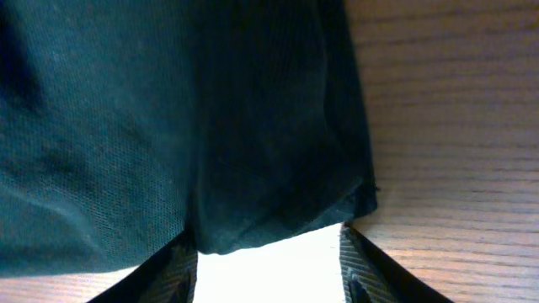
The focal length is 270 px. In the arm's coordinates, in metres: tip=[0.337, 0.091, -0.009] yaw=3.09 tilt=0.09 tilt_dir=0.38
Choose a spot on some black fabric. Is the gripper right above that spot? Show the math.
Black fabric: at (182, 114)
Where the gripper would land: (267, 239)
Error right in the image ≈ -0.024 m
Error up in the image ≈ 0.049 m
Image right, in the arm's axes = (cos(yaw), sin(yaw)) = (cos(3.09), sin(3.09)) = (-0.999, 0.052)
Image up, in the arm's axes = (-sin(yaw), cos(yaw)) = (-0.052, -0.999)
Move = error right * image right + error up * image up = -0.024 * (-0.999, 0.052) + 0.049 * (-0.052, -0.999) = (0.021, -0.050) m
New position = tip + move = (0.337, 0.091) + (0.021, -0.050) = (0.358, 0.041) m
Length of the move = sqrt(0.021^2 + (-0.050)^2) = 0.054 m
Lined up (within 0.02 m)? 0.054 >= 0.02, so no
